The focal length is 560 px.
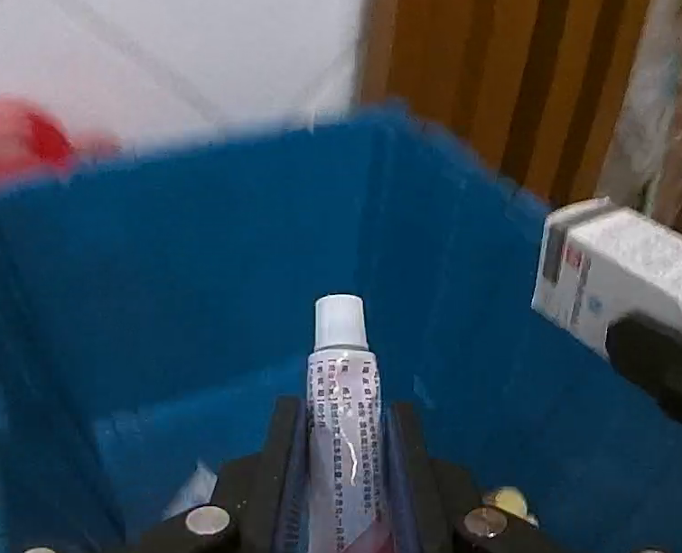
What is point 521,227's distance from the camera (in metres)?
0.399

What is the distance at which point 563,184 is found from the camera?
92.4 centimetres

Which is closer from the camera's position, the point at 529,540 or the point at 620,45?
the point at 529,540

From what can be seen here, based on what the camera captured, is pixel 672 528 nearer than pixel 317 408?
No

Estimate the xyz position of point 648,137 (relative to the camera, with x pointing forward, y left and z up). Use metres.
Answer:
(0.877, -0.556, 0.251)

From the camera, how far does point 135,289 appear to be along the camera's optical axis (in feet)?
1.591

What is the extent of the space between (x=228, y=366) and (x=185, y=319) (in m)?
0.089

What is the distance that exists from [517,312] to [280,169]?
24.5 centimetres

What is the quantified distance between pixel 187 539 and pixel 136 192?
16.07 inches

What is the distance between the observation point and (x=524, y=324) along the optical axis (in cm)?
41.4

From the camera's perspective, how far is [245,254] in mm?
532

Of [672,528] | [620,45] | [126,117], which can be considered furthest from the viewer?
[620,45]

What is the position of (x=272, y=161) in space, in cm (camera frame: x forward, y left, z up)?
(49.2, 6.2, 10.4)

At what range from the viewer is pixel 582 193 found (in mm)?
957

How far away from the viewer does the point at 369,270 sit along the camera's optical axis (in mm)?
589

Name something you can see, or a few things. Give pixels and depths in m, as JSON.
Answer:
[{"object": "white medicine box", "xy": [641, 278], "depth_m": 0.116}, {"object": "small ointment tube", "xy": [350, 503], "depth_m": 0.110}, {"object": "blue bin", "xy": [163, 296], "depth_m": 0.505}]

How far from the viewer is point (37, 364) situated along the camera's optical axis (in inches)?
14.90

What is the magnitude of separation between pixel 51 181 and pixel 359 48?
49.8 cm
